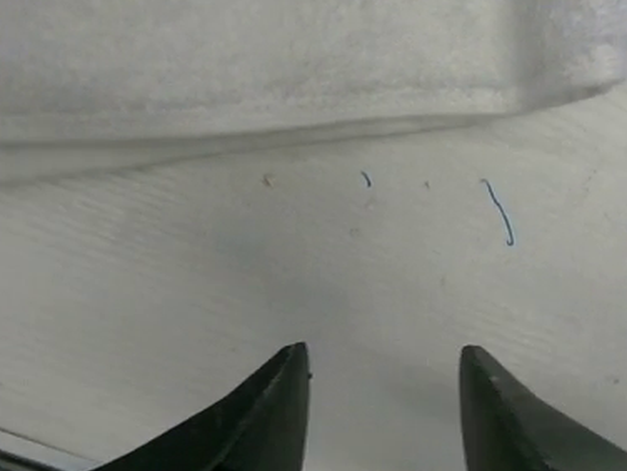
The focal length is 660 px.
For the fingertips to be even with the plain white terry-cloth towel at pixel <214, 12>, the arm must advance ten centimetres.
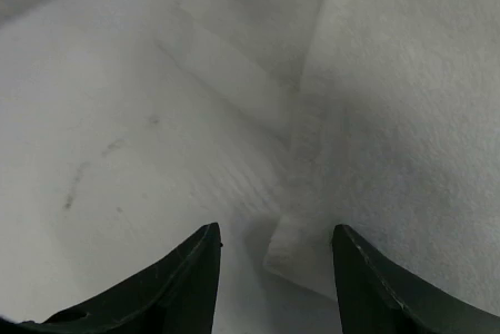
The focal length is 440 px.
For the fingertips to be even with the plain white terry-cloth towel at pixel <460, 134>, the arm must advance two centimetres.
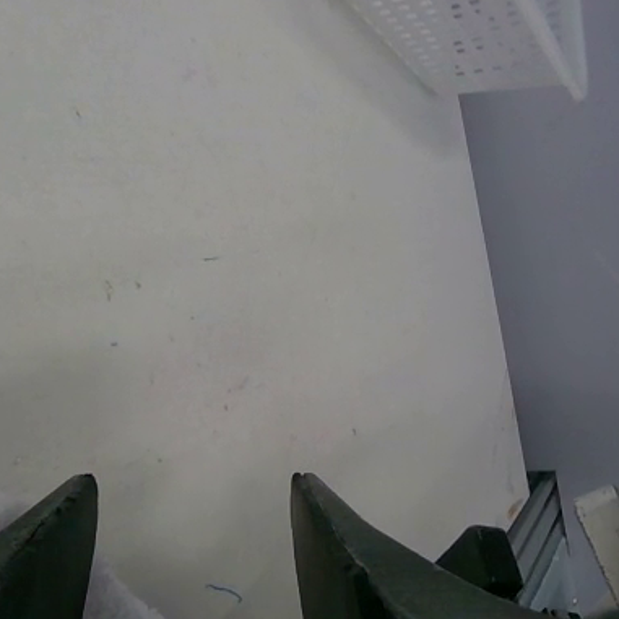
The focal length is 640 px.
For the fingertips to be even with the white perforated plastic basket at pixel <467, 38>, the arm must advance thirty-six centimetres.
